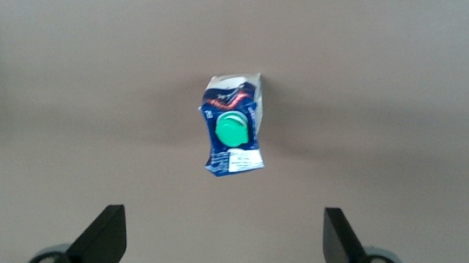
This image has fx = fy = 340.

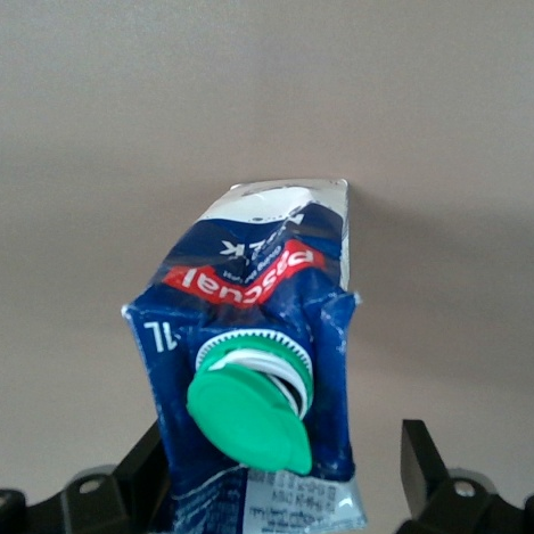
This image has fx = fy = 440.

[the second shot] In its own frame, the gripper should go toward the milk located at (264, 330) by 0.4 cm left and 5.3 cm up.
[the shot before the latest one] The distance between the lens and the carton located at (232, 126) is 33.5 cm.
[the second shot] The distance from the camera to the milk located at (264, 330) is 10.4 cm.
